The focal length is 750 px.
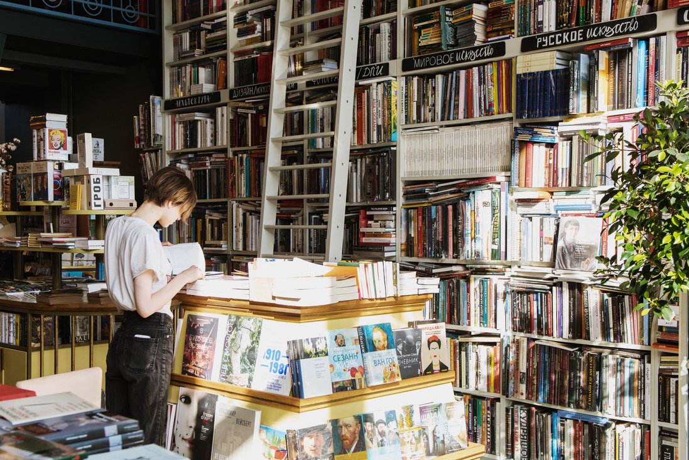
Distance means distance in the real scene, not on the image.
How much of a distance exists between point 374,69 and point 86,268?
2.47 meters

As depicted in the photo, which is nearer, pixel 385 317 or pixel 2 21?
pixel 385 317

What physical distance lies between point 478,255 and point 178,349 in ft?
6.42

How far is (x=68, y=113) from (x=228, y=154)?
10.2 feet

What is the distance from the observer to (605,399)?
12.7 ft

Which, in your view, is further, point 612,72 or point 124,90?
point 124,90

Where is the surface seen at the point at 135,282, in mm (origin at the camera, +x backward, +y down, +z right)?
(-2803, 198, -785)

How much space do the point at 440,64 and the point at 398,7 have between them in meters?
0.56

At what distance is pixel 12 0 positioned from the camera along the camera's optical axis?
26.1 feet

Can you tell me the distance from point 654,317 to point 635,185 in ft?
4.21

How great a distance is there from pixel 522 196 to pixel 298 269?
5.49ft

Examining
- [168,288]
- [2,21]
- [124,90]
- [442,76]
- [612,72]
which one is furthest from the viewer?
[124,90]

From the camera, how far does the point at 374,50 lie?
5.09 m

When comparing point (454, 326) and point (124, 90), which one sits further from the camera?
point (124, 90)

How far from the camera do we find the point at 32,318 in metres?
4.53

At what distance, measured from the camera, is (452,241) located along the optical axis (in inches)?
179

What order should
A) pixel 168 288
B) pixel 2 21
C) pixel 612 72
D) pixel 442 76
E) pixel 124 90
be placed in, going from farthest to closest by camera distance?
pixel 124 90
pixel 2 21
pixel 442 76
pixel 612 72
pixel 168 288

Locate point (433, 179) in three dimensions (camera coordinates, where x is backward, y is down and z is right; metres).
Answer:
(-4.69, -0.32, 0.56)

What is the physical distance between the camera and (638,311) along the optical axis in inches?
150

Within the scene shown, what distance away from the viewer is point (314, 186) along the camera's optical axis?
536cm

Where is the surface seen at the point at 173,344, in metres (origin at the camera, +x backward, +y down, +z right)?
(-3.03, 0.46, -0.70)

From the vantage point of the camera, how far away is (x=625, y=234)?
272 cm

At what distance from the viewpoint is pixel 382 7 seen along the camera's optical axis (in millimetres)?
5068
